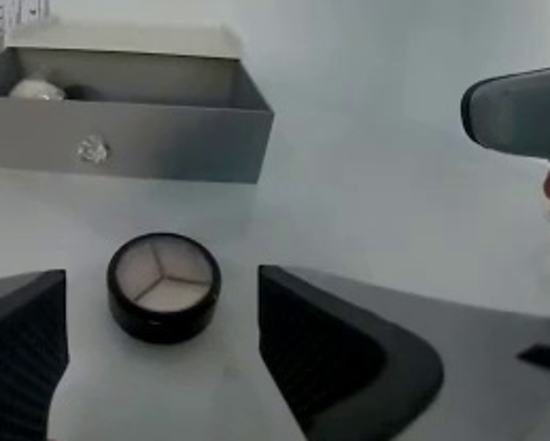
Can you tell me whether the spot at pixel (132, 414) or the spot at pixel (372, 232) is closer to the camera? spot at pixel (132, 414)
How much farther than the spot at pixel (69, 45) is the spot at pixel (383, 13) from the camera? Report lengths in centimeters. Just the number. 18.4
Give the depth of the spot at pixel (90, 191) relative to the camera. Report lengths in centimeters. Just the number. 18.7
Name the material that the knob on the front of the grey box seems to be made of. Clear glass or plastic
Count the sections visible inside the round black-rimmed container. Three
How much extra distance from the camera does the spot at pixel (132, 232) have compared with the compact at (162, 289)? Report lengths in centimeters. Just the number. 4.7
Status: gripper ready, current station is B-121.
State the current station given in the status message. The current station is B-121.
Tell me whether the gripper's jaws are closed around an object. No, they aren't.
